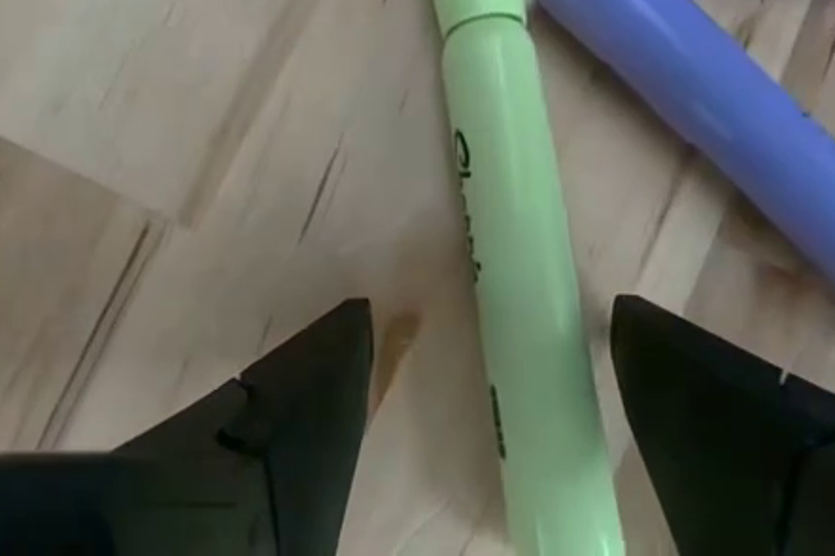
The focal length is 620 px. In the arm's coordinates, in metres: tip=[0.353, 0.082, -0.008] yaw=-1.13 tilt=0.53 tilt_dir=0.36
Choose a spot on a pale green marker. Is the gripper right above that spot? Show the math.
Pale green marker: pixel (562, 502)
Going straight down, the gripper lands at: (500, 321)
Error right in the image ≈ 0.008 m
Error up in the image ≈ -0.028 m
Image right, in the arm's axes = (cos(yaw), sin(yaw)) = (cos(-1.13), sin(-1.13)) = (0.427, -0.904)
Image up, in the arm's axes = (-sin(yaw), cos(yaw)) = (0.904, 0.427)
Move = error right × image right + error up × image up = 0.008 × (0.427, -0.904) + (-0.028) × (0.904, 0.427) = (-0.022, -0.019) m
New position = tip + move = (0.353, 0.082) + (-0.022, -0.019) = (0.331, 0.063) m
Distance to move = √((-0.022)² + (-0.019)²) = 0.029 m
Lined up (within 0.02 m)? 0.029 ≥ 0.02, so no
